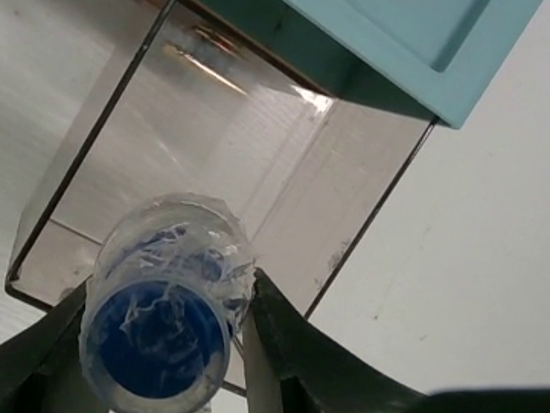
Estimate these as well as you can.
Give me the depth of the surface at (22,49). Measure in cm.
24.9 centimeters
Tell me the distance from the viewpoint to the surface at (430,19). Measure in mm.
153 millimeters
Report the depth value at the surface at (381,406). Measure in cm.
7.0 centimeters
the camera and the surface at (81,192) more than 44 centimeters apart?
no
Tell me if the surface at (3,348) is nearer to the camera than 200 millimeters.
yes
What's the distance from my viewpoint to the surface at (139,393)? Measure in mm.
104 millimeters
